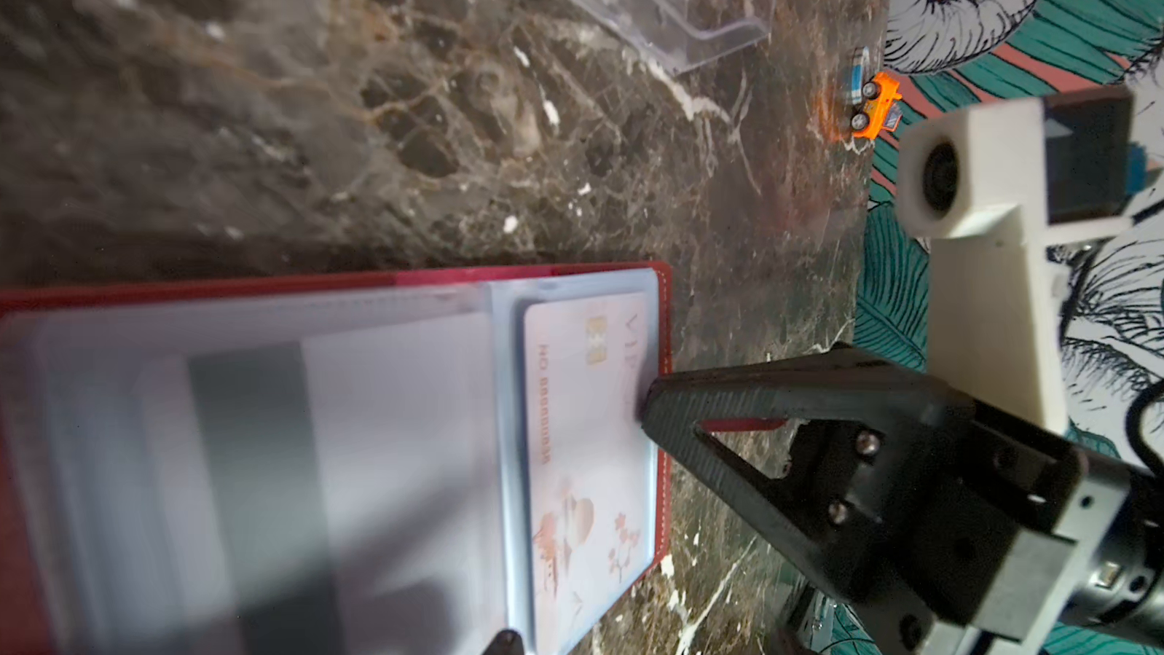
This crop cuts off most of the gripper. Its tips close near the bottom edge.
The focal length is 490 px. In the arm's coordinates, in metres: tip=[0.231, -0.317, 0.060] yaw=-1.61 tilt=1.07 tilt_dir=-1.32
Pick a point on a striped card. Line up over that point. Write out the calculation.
Striped card: pixel (249, 481)
Spot straight below the gripper: (507, 593)
Gap right in the picture ≈ -0.045 m
Gap up in the picture ≈ 0.042 m
Picture right, in the arm's axes = (cos(yaw), sin(yaw)) = (cos(-1.61), sin(-1.61)) = (-0.039, -0.999)
Picture up, in the arm's axes = (-sin(yaw), cos(yaw)) = (0.999, -0.039)
Move = gap right × picture right + gap up × picture up = -0.045 × (-0.039, -0.999) + 0.042 × (0.999, -0.039) = (0.044, 0.043) m
Target = tip + move = (0.231, -0.317) + (0.044, 0.043) = (0.275, -0.274) m
Length of the move = √(0.044² + 0.043²) = 0.062 m
Lined up to begin with (within 0.02 m)? 0.062 ≥ 0.02, so no
